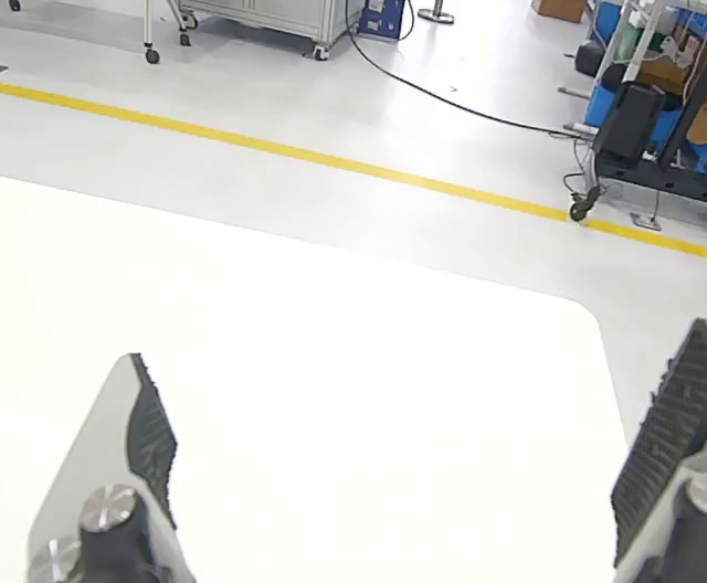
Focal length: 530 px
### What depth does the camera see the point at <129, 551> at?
7 cm

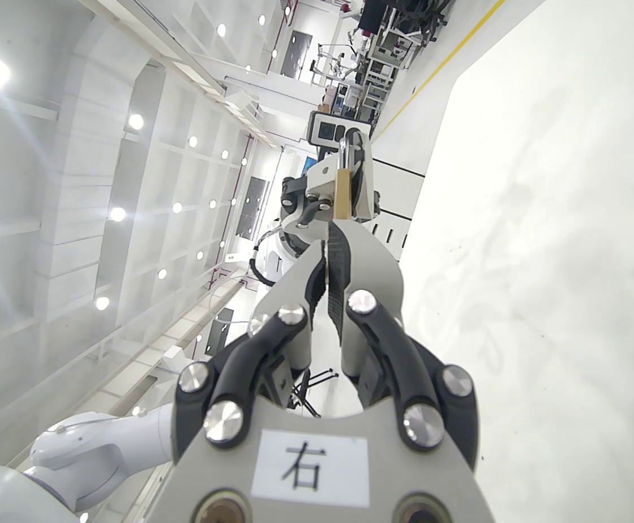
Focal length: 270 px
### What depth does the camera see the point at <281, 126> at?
558 cm

